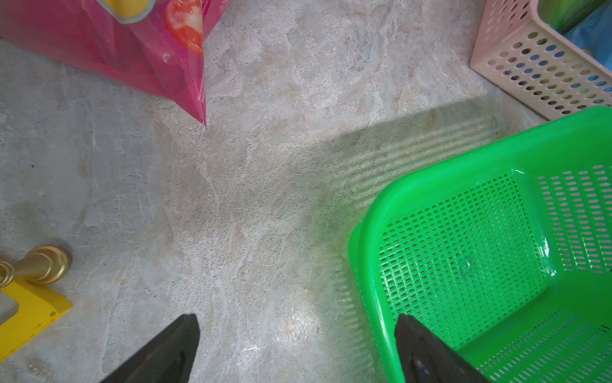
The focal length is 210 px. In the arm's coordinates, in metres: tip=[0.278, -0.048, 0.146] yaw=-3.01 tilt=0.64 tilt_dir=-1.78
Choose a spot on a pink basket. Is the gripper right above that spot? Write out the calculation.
Pink basket: pixel (523, 55)
Going straight down, the gripper lands at: (268, 267)
Error right in the picture ~ 0.320 m
Error up in the picture ~ 0.243 m
Picture right, in the arm's axes = (cos(yaw), sin(yaw)) = (cos(-3.01), sin(-3.01)) = (-0.991, -0.131)
Picture up, in the arm's axes = (-sin(yaw), cos(yaw)) = (0.131, -0.991)
Move = error right * picture right + error up * picture up = 0.320 * (-0.991, -0.131) + 0.243 * (0.131, -0.991) = (-0.285, -0.283) m
Target = tip + move = (0.278, -0.048) + (-0.285, -0.283) = (-0.007, -0.331) m
Length of the move = sqrt((-0.285)**2 + (-0.283)**2) = 0.402 m
Lined up (within 0.02 m)? 0.402 >= 0.02, so no
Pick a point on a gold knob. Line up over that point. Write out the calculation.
Gold knob: pixel (52, 264)
Going straight down, the gripper lands at: (268, 267)
Error right in the picture ~ -0.175 m
Error up in the picture ~ 0.012 m
Picture right, in the arm's axes = (cos(yaw), sin(yaw)) = (cos(-3.01), sin(-3.01)) = (-0.991, -0.131)
Picture up, in the arm's axes = (-sin(yaw), cos(yaw)) = (0.131, -0.991)
Move = error right * picture right + error up * picture up = -0.175 * (-0.991, -0.131) + 0.012 * (0.131, -0.991) = (0.175, 0.011) m
Target = tip + move = (0.278, -0.048) + (0.175, 0.011) = (0.453, -0.037) m
Length of the move = sqrt(0.175**2 + 0.011**2) = 0.175 m
Lined up before moving (within 0.02 m)? 0.175 >= 0.02, so no
